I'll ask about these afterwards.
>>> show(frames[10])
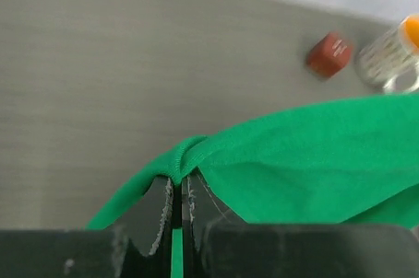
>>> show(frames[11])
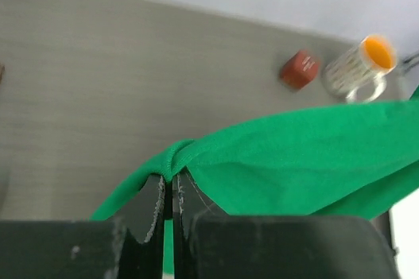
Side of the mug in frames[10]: right.
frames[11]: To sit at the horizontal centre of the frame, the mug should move left.
